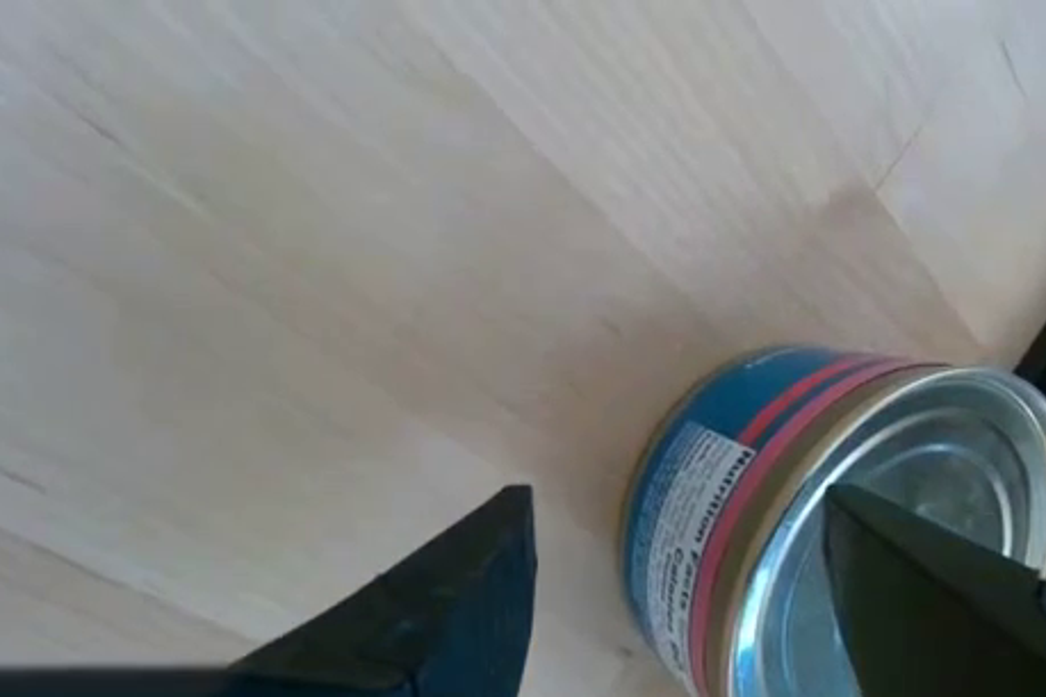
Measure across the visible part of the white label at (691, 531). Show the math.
Real size ≈ 4.6 cm
Endpoints: (662, 657), (715, 434)
Size in pixels = √((715 - 662)² + (657 - 434)²) = 229 px
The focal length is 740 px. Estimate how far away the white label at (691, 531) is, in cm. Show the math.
Distance from the camera = focal length × real size / size in pixels = 740 × 4.6 / 229 = 14.9 cm
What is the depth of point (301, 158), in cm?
11.3
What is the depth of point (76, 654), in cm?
11.4
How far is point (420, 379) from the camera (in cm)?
12.9
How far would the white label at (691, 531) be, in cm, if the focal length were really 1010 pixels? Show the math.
Distance from the camera = focal length × real size / size in pixels = 1010 × 4.6 / 229 = 20.3 cm
